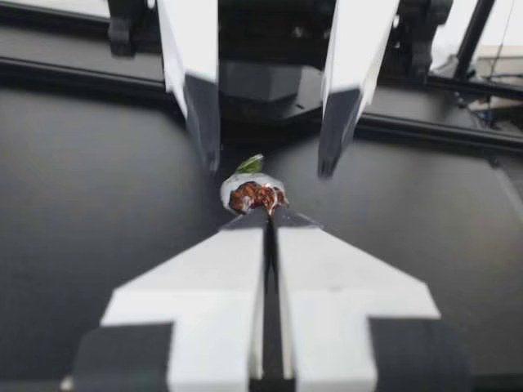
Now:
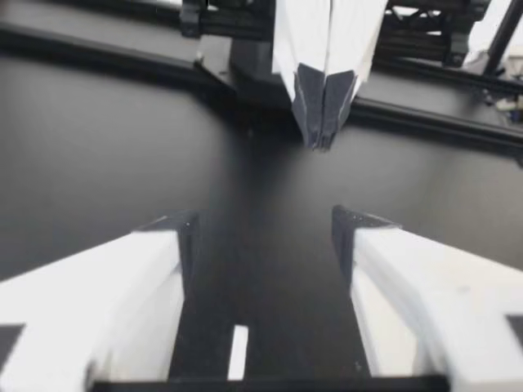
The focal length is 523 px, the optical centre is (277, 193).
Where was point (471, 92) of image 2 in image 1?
[444, 96]
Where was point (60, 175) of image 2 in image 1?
[31, 204]
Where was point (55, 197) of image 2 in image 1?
[26, 226]
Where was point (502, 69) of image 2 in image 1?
[473, 71]
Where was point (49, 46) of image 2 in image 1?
[17, 73]
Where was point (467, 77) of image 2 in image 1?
[439, 81]
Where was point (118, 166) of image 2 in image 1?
[89, 191]
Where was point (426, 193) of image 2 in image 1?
[402, 199]
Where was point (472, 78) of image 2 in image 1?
[444, 82]
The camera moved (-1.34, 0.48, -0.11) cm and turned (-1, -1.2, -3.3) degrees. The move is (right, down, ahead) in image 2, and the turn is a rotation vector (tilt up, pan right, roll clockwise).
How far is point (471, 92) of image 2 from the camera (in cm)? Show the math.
In image 1: (444, 96)
Lens distortion: small
Corrected for the turn = (444, 96) rotated by (1, 1.2, 3.3) degrees = (462, 96)
Disparity in x = 462 - 471 = -9 px, too small to triangulate
Depth by eye: about 73.1 cm
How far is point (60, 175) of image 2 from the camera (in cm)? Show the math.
In image 1: (31, 204)
Lens distortion: small
Corrected for the turn = (31, 204) rotated by (1, 1.2, 3.3) degrees = (44, 181)
Disparity in x = 44 - 60 = -16 px
Pixels from centre = 44 - 277 = -233 px
Depth = (focal length * move right - pixels from centre * move ahead) / disparity = (523 * (-1.34) - (-233) * (-0.11)) / (-16) = (-700.82 - 25.63) / (-16) = -726.45 / (-16) = 45.4 cm
